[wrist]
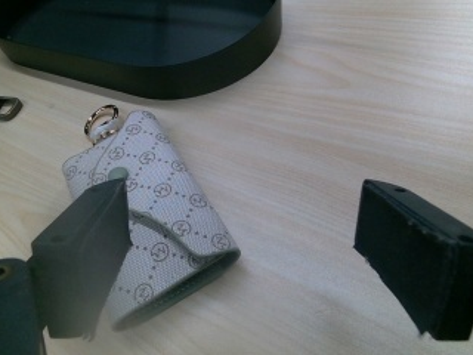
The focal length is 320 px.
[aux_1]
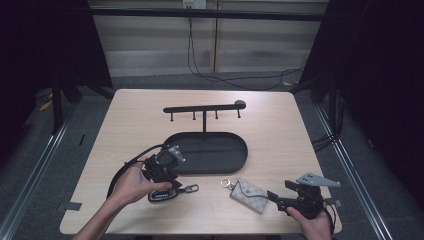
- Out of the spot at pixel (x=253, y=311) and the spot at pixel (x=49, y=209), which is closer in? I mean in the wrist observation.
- the spot at pixel (x=253, y=311)
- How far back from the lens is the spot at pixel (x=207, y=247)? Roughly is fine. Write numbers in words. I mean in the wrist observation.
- thirteen centimetres
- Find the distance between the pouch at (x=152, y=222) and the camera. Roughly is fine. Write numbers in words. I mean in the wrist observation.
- fifteen centimetres
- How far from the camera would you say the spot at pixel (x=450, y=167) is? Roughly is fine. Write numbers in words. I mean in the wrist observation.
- seventeen centimetres
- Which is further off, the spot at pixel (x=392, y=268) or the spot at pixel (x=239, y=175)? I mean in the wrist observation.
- the spot at pixel (x=239, y=175)
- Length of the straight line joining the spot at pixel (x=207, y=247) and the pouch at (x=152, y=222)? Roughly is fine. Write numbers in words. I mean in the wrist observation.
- three centimetres
